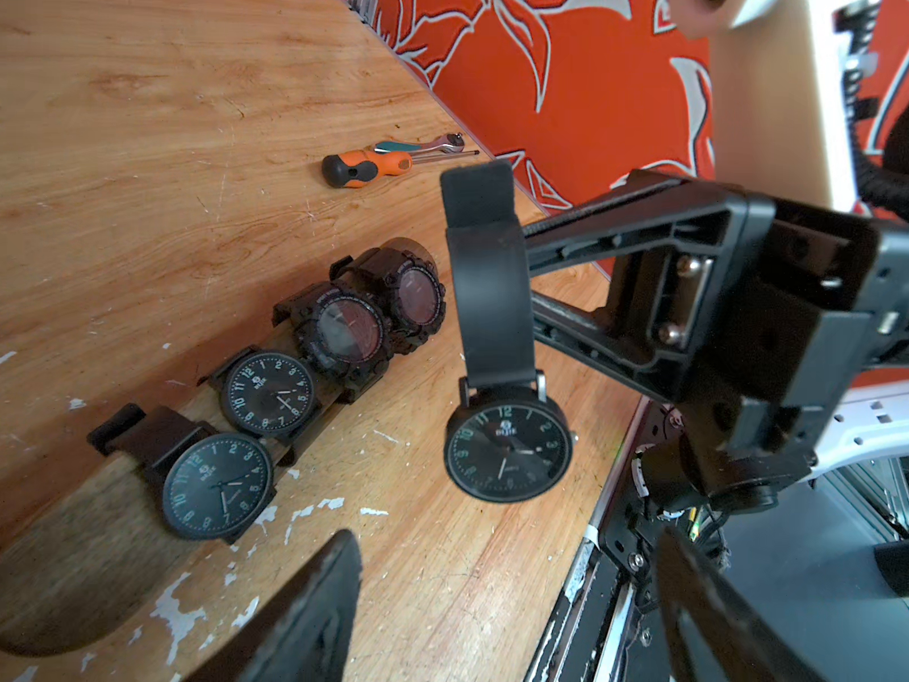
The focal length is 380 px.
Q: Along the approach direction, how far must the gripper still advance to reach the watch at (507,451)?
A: 2.6 cm
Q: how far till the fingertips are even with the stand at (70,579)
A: 2.0 cm
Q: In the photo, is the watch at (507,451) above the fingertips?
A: yes
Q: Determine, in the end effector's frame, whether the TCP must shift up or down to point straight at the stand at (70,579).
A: down
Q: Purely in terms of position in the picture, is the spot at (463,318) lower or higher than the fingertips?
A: higher
